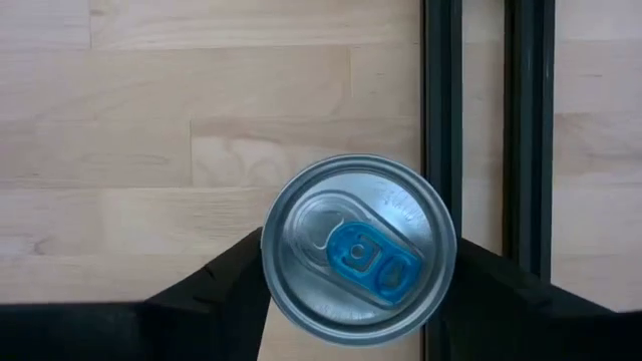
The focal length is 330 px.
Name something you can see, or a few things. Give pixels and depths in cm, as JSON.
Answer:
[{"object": "blue-tab can", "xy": [358, 249], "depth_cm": 8.3}]

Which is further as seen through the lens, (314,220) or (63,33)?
(63,33)

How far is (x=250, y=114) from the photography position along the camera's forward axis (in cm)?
21.7

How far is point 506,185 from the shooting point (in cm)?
20.8

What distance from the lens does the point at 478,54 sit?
0.672 feet

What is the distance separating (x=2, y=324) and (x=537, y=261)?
0.238m

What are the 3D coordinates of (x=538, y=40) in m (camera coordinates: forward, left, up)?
(0.195, -0.130, 0.086)

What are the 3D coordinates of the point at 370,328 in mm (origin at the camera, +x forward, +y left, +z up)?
(82, -12, -37)

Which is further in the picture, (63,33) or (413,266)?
(63,33)

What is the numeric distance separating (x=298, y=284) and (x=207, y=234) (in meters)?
0.154

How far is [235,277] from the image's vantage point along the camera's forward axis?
69mm

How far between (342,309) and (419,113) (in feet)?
0.537

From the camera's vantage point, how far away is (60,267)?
0.222 m

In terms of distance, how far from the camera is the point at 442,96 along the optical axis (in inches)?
7.85

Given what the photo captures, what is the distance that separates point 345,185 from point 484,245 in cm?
16.8

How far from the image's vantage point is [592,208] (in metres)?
0.208

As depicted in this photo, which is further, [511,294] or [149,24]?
[149,24]

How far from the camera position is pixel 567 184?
20.8cm
